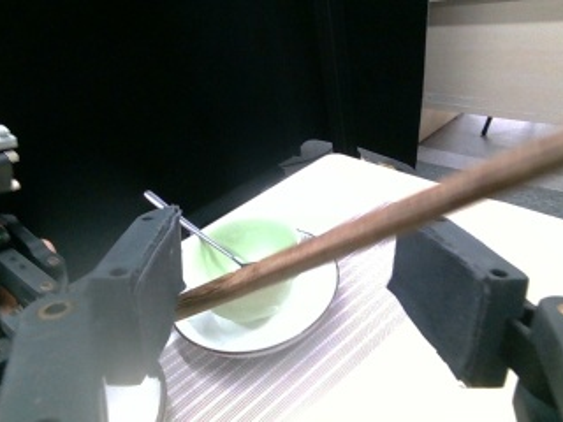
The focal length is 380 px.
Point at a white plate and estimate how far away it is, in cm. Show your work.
Location: (234, 340)
Endpoints: (202, 346), (334, 293)
Size in the image = sqrt((334 - 202)^2 + (346 - 293)^2) = 142 px
Real size ≈ 13.3 cm
Distance = focal length * real size / size in the image = 380 * 13.3 / 142 = 35.6 cm
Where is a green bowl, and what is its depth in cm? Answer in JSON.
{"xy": [254, 236], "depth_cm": 42.9}
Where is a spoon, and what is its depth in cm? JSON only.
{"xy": [190, 227], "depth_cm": 42.6}
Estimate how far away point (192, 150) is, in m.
1.478
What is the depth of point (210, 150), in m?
1.530
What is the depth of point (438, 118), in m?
1.973
